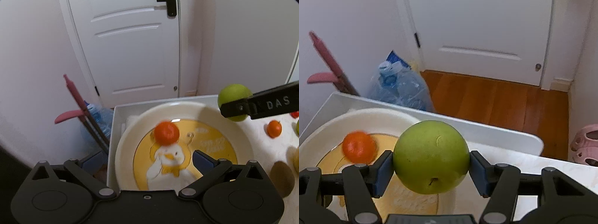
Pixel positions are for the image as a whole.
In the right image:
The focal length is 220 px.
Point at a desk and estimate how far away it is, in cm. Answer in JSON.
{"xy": [588, 181], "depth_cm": 17.6}
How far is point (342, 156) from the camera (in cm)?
25.0
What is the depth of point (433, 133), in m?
0.127
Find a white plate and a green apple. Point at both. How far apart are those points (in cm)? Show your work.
White plate: at (309, 145), depth ≈ 23.9 cm
Green apple: at (431, 156), depth ≈ 11.8 cm
Offset across the image ≈ 15.1 cm
Depth offset = 23.9 − 11.8 = 12.1 cm
Straight-line distance = √(offset across the image² + depth offset²) = √(15.1² + 12.1²) = 19.3 cm
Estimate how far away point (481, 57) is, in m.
1.233
